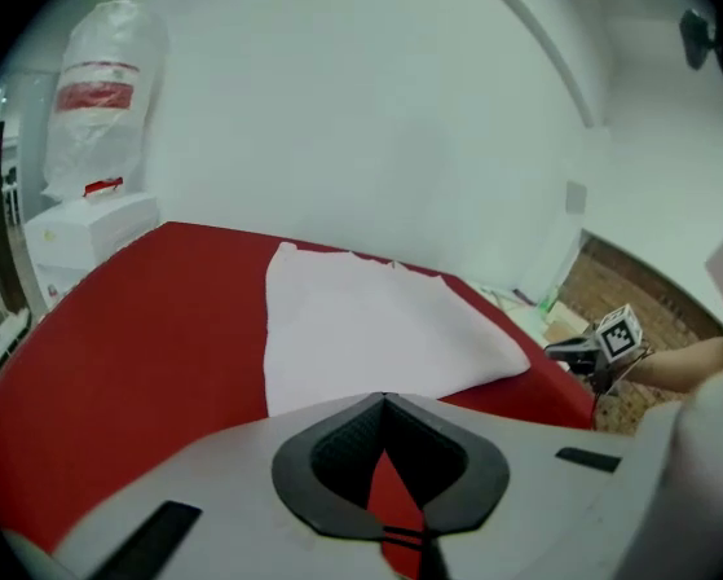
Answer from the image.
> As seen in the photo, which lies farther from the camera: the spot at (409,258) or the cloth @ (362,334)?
the spot at (409,258)
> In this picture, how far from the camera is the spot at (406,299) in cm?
44.7 cm
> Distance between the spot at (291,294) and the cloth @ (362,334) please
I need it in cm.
13.6 cm
